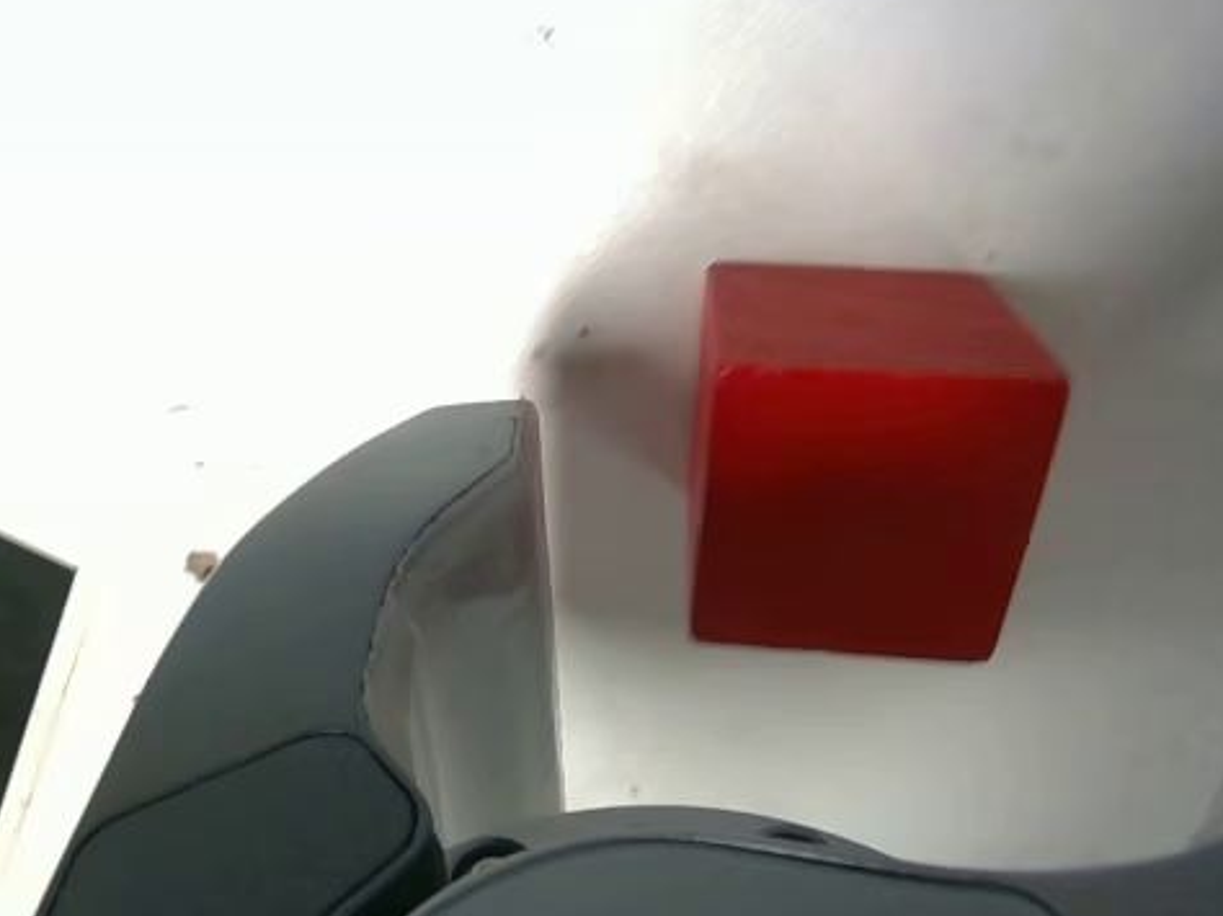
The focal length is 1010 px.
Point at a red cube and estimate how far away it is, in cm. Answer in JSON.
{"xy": [873, 478], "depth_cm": 11.9}
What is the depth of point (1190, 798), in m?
0.19
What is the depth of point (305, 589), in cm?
8.9
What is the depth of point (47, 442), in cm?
17.9
